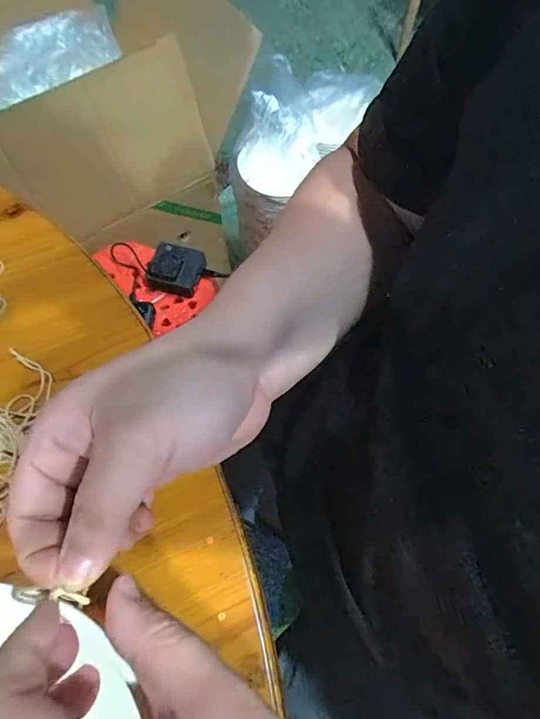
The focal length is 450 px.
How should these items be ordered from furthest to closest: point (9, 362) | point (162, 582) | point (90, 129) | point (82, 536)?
point (90, 129) > point (9, 362) > point (162, 582) > point (82, 536)

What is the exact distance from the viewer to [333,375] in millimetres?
337

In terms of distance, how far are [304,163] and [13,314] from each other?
0.680 m

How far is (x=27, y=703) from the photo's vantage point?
120mm

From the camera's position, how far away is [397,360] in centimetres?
31.9

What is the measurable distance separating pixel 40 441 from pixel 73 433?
0.015m

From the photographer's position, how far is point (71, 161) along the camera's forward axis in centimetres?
71.7

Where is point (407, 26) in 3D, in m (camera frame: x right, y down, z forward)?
(0.446, -1.080, 1.468)

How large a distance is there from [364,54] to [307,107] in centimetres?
106.5

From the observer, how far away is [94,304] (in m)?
0.398

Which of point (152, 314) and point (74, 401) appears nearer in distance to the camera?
point (74, 401)

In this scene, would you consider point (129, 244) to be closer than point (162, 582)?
No

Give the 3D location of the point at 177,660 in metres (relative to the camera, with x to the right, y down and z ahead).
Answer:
(-0.031, 0.102, 0.154)

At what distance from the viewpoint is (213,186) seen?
0.890m

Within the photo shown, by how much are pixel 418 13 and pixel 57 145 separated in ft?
4.447

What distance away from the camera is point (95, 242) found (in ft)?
2.675

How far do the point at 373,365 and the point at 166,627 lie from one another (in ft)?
0.712

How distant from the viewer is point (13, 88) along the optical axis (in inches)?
30.70

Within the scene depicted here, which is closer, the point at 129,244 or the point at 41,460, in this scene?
the point at 41,460

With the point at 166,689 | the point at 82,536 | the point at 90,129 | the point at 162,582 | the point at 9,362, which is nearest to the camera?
the point at 166,689

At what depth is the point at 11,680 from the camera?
0.129 metres

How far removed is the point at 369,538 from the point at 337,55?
1.841 m

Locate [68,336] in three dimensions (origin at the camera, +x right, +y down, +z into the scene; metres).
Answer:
(-0.168, -0.019, 0.379)
